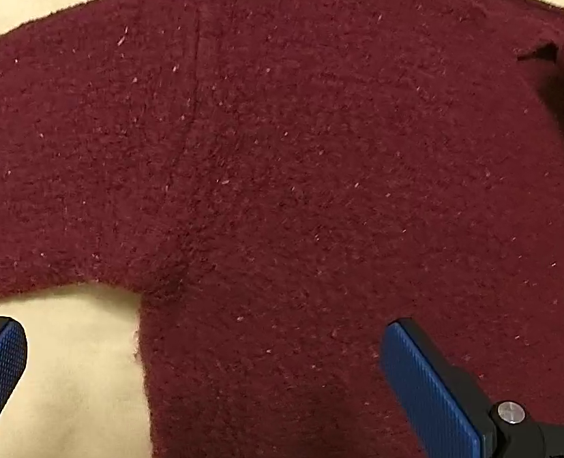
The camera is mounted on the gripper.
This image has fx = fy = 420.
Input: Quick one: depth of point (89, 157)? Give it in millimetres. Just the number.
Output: 178
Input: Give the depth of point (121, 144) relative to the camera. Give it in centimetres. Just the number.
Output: 18.2
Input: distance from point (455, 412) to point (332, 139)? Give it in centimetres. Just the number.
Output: 14.4
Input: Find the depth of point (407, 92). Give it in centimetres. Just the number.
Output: 20.7
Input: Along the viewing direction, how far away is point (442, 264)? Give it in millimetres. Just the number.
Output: 188
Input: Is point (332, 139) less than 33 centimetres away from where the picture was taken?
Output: yes
